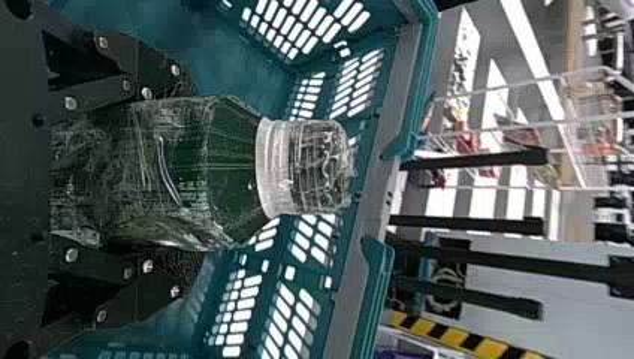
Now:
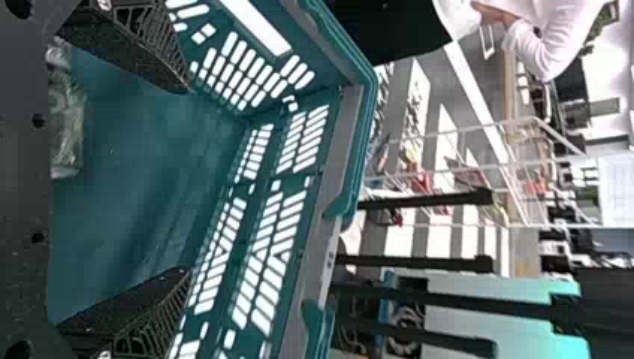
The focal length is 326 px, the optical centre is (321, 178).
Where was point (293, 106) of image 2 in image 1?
[345, 52]
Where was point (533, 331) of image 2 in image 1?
[585, 293]
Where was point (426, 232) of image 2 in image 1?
[470, 195]
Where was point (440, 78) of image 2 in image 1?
[492, 31]
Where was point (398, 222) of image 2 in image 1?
[440, 183]
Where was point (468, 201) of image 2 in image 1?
[519, 161]
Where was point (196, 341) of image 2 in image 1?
[258, 275]
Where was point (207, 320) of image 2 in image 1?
[267, 258]
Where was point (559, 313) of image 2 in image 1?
[618, 276]
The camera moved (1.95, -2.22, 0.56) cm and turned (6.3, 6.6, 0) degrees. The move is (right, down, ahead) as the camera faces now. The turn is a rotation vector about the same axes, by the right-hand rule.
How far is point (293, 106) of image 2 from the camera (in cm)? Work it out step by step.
Match in image 1: (345, 52)
Lens distortion: small
Without the rotation = (345, 52) rotated by (-6.3, -6.6, 0) degrees = (307, 92)
Disparity in x = 307 - 293 = 14 px
Pixels from centre = 307 - 321 = -14 px
Depth = (focal length × move right - pixels from centre × move ahead) / disparity = (326 × 1.95 - (-14) × 0.56) / 14 = (635.7 - (-7.84)) / 14 = 643.54 / 14 = 46.0 cm
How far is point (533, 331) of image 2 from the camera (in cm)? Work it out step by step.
Match in image 1: (585, 293)
Lens distortion: small
Without the rotation = (585, 293) rotated by (-6.3, -6.6, 0) degrees = (538, 324)
Disparity in y = 324 - 331 = -7 px, too small to triangulate
Depth by eye ≈ 154.1 cm
